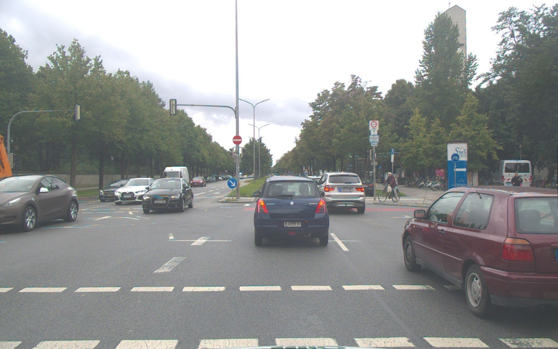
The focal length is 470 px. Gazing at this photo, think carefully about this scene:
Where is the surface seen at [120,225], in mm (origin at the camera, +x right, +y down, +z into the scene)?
(-5138, 1627, 14775)

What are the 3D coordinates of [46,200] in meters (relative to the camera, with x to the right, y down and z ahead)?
(-7.32, 0.85, 14.48)

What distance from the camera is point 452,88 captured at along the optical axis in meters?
58.6

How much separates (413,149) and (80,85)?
109 feet

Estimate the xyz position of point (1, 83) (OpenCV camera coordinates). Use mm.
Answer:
(-23505, -6971, 39120)

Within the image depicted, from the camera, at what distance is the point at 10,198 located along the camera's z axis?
1363 cm

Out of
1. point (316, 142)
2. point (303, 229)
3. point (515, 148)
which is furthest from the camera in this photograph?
point (316, 142)

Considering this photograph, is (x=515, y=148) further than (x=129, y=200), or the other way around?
(x=515, y=148)

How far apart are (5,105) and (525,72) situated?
146 ft

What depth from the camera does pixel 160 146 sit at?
5830cm

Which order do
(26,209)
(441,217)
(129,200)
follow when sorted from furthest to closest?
(129,200) > (26,209) > (441,217)

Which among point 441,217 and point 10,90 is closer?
point 441,217

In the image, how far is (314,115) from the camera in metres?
65.1

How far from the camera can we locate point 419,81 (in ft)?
209

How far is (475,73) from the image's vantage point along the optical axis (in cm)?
6053

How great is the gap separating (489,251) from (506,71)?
65.1 m

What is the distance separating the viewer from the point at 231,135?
97.2ft

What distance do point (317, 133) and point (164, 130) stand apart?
75.5ft

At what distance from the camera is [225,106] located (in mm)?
29671

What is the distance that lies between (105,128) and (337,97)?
2482cm

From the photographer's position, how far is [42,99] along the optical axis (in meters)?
38.1

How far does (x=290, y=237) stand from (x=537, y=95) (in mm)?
36029

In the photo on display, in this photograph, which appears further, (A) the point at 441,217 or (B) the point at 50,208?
(B) the point at 50,208
